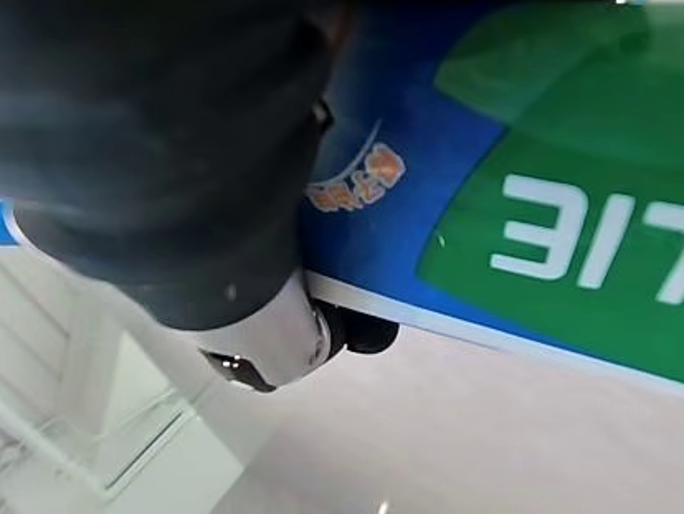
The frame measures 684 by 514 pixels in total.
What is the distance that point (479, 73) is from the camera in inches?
3.76

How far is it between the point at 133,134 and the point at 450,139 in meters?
0.06

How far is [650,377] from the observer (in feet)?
0.30

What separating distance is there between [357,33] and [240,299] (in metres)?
0.05

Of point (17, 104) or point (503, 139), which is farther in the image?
point (503, 139)

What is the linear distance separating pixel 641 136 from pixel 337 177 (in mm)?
51

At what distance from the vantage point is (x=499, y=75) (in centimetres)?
9.4

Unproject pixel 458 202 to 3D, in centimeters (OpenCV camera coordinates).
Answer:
(2.1, -1.0, 9.1)

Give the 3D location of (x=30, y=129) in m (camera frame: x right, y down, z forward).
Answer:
(-0.032, -0.013, 0.058)

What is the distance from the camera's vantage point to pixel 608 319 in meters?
0.08

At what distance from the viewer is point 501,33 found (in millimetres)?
95

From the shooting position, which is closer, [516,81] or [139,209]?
[139,209]

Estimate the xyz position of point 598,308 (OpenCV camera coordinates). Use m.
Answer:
(0.043, 0.008, 0.083)

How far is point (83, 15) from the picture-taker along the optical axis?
50 mm

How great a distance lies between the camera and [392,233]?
9.5 centimetres

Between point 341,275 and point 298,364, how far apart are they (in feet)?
0.06

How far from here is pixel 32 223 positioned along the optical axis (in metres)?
0.07

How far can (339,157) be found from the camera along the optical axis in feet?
0.32

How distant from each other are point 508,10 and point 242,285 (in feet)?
0.22

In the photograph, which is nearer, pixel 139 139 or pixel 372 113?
pixel 139 139

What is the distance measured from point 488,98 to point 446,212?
0.02m
